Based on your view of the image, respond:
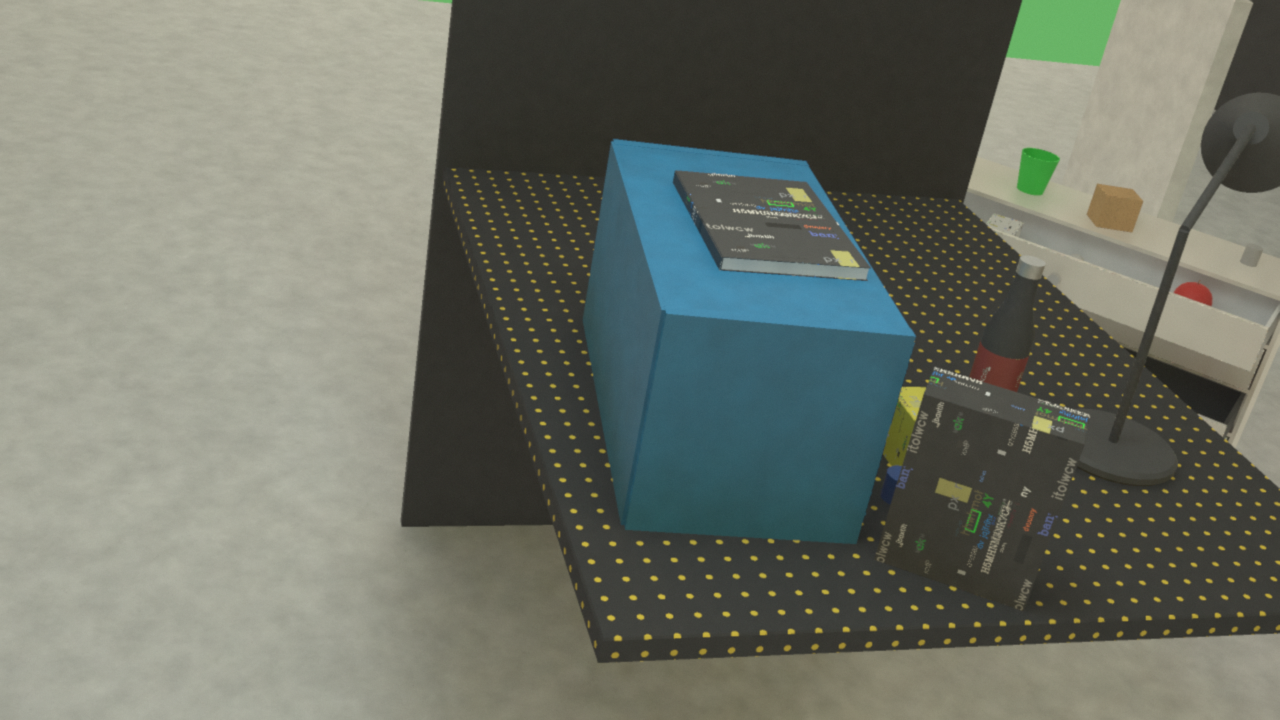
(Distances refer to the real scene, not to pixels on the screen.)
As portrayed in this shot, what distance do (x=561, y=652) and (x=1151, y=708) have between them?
3.429ft

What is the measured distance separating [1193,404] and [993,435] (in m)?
1.876

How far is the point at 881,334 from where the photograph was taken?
1.345 m

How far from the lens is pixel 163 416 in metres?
2.743

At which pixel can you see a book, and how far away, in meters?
[768,227], 1.499 meters

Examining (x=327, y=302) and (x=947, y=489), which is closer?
(x=947, y=489)

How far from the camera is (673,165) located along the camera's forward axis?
167.0 cm

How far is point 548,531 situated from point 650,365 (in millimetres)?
1323

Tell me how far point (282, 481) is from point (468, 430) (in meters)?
0.404

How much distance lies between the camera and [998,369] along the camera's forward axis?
1.670 meters

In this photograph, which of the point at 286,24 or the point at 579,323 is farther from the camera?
the point at 286,24

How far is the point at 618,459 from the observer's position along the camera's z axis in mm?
1473

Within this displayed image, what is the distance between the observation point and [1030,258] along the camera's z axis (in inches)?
64.55

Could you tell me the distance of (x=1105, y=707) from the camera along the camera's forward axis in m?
2.422

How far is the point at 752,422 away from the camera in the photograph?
1.376 meters

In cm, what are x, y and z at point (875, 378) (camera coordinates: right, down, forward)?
(23.2, 1.8, 136.8)

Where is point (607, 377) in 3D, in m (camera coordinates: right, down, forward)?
(-0.037, 0.020, 1.588)

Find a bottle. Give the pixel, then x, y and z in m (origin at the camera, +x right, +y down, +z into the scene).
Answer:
(1010, 330), at (0.440, -0.035, 1.650)

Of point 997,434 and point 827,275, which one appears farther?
point 827,275
